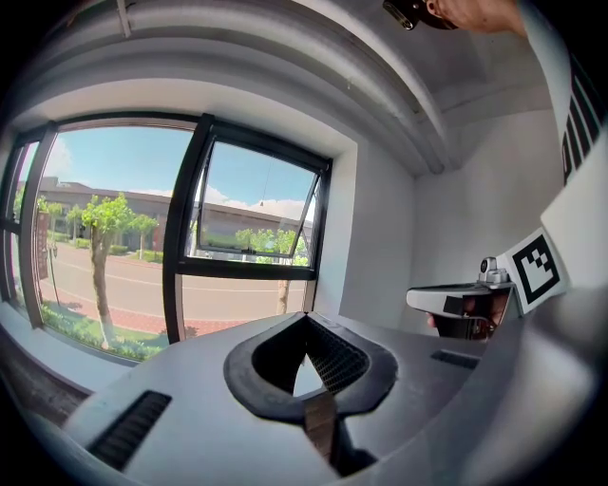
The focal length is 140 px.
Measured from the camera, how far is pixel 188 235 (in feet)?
2.140

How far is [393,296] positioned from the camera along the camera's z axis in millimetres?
1130

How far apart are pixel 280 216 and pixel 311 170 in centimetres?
42.8

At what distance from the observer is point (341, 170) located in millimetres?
928

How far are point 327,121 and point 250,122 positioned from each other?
1.536ft

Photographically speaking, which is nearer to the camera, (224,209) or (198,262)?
(198,262)

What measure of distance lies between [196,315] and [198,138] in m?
1.108

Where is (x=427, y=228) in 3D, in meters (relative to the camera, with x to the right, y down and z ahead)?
(1.263, -0.158, 1.224)

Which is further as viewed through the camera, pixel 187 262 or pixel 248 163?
pixel 248 163

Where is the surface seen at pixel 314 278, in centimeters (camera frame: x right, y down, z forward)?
(7.1, 25.6, 102.5)

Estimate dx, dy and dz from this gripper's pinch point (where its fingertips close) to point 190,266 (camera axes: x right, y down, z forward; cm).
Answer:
(-62.9, 7.0, 54.2)

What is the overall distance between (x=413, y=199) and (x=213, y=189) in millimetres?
1860

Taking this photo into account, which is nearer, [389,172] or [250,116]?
[250,116]

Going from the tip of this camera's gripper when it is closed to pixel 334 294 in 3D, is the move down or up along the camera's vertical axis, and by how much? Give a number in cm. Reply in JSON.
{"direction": "down", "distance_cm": 26.2}

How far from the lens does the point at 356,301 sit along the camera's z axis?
85.8 centimetres

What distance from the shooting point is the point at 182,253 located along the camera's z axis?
0.626 m

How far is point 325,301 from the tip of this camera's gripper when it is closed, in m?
0.873

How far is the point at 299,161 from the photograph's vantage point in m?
0.942

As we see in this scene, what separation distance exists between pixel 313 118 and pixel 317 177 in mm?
487

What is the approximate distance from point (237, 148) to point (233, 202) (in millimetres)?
380

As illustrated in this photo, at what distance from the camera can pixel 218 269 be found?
0.729 m

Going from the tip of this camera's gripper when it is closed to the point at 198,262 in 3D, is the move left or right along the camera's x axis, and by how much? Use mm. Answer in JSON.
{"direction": "left", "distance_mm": 591}

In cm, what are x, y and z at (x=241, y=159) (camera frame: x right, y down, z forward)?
(-43.7, -57.9, 86.2)

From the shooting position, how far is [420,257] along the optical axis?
125.6cm

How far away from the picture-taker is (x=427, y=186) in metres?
1.219
